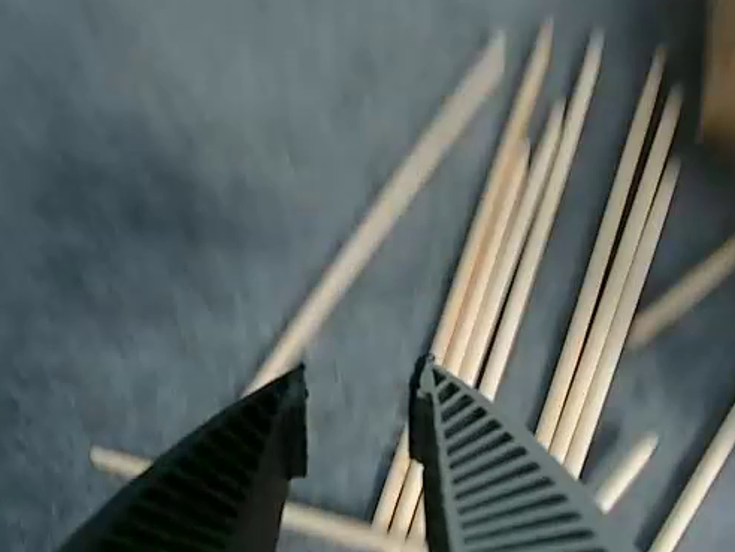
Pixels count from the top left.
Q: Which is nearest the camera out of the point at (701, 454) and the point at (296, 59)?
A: point at (701, 454)
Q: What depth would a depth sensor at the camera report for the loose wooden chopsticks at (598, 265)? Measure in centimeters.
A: 23.4
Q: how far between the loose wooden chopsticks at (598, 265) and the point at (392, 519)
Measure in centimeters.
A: 11.0
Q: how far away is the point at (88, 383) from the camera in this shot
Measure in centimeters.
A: 24.2
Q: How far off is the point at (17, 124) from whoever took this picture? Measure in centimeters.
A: 26.9
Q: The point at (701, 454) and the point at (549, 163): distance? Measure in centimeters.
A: 10.9
